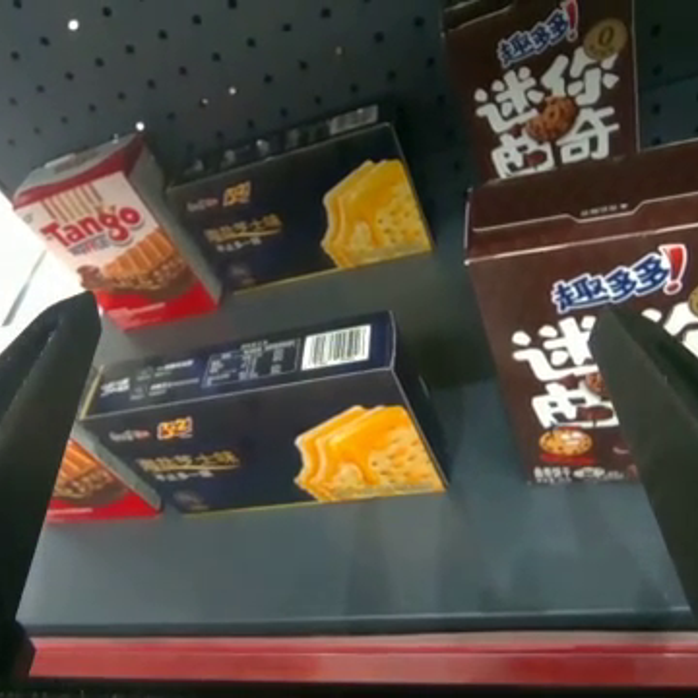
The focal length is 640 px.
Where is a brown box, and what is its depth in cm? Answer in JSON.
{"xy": [541, 51], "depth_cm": 33.8}
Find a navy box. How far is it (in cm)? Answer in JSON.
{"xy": [276, 419], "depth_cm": 29.4}
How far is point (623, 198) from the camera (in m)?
0.20
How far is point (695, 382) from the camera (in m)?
0.10
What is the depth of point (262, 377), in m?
0.28
